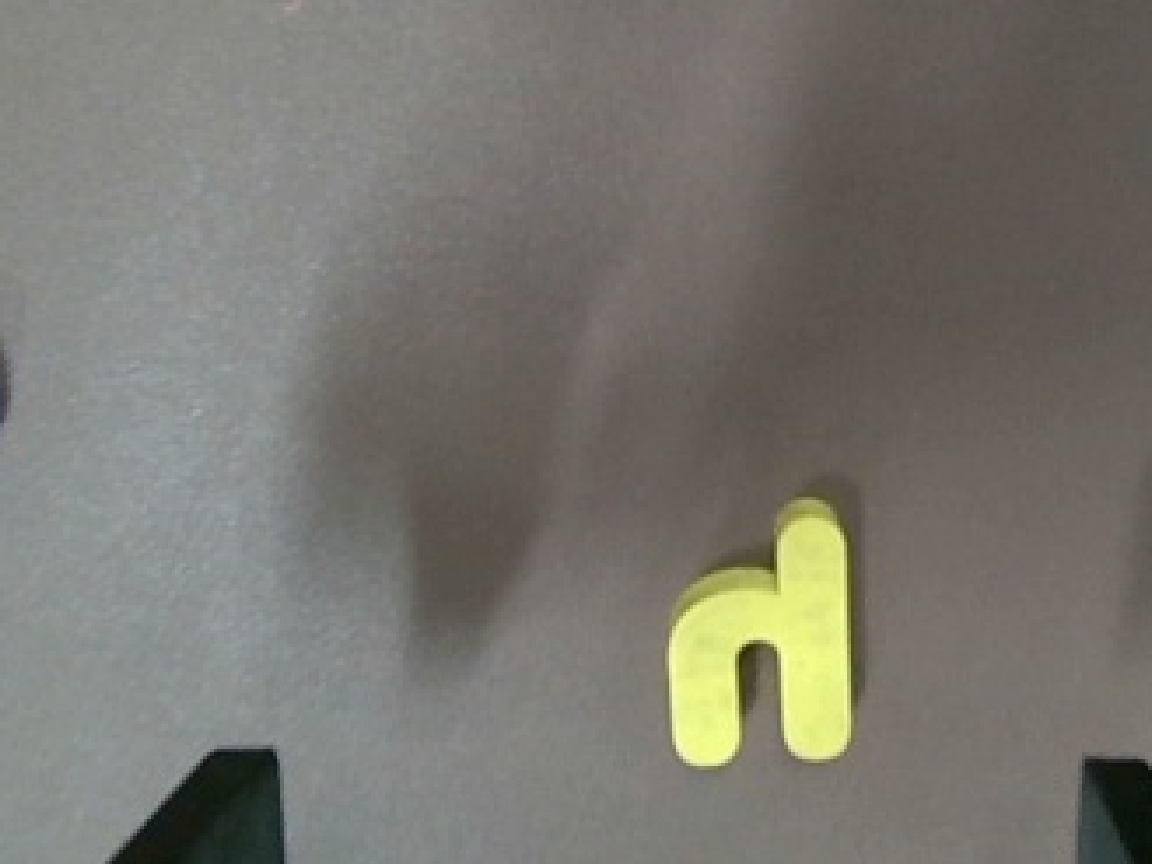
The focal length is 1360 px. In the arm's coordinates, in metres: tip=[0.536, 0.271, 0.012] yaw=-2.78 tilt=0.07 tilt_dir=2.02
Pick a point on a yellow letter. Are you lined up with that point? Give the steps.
Yellow letter: pixel (793, 606)
Going straight down, the gripper lands at: (698, 735)
Offset right in the image ≈ 0.013 m
Offset up in the image ≈ 0.018 m
Image right, in the arm's axes = (cos(yaw), sin(yaw)) = (cos(-2.78), sin(-2.78)) = (-0.935, -0.354)
Image up, in the arm's axes = (-sin(yaw), cos(yaw)) = (0.354, -0.935)
Move = offset right × image right + offset up × image up = 0.013 × (-0.935, -0.354) + 0.018 × (0.354, -0.935) = (-0.006, -0.021) m
New position = tip + move = (0.536, 0.271) + (-0.006, -0.021) = (0.530, 0.250) m
Distance to move = √((-0.006)² + (-0.021)²) = 0.022 m
Lined up (within 0.02 m)? 0.022 ≥ 0.02, so no
